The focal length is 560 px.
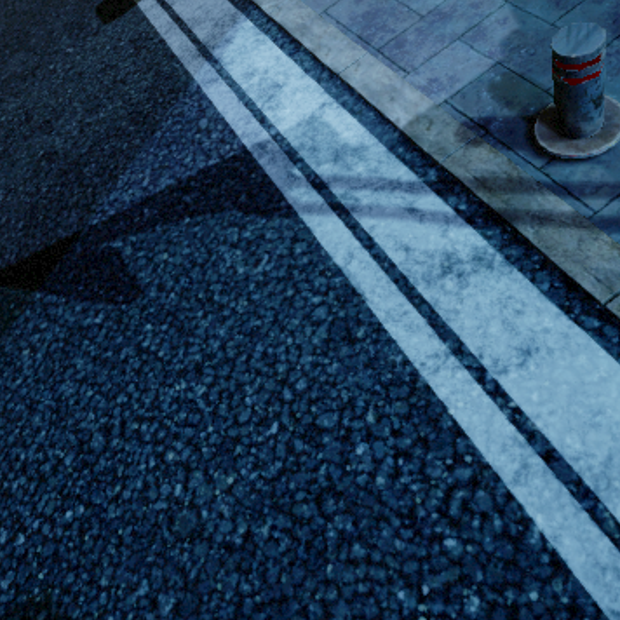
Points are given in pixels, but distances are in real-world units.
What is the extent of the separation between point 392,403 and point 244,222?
5.33ft

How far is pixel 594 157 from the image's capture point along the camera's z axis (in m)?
2.81

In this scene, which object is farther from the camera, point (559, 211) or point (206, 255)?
point (206, 255)

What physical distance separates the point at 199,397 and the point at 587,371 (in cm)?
196

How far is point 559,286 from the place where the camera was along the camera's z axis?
2.60 meters

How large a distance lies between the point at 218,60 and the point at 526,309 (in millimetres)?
3466

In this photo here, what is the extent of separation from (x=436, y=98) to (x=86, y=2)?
493 centimetres

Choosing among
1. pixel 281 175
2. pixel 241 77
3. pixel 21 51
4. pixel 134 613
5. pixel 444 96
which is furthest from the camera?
pixel 21 51

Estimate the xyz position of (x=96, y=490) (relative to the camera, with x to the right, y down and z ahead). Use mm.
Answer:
(-1138, 957, 3111)

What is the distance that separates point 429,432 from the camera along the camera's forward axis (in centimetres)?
252

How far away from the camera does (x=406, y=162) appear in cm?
335

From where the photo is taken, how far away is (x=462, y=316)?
2.71 metres

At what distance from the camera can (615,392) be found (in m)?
2.30

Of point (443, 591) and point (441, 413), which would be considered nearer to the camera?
point (443, 591)

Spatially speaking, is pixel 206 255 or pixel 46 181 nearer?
pixel 206 255

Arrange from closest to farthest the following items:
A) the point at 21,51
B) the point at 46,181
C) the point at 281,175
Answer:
the point at 281,175
the point at 46,181
the point at 21,51

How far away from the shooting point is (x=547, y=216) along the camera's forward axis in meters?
2.74

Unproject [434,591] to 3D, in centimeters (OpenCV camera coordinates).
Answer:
(49, 110, 223)

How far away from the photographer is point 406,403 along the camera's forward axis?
2626 mm

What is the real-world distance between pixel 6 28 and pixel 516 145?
6725 mm

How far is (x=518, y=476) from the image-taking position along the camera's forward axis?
2.29 meters

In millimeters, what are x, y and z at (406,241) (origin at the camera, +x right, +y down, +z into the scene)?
(540, -388, 3046)

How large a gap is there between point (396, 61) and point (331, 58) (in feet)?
1.74
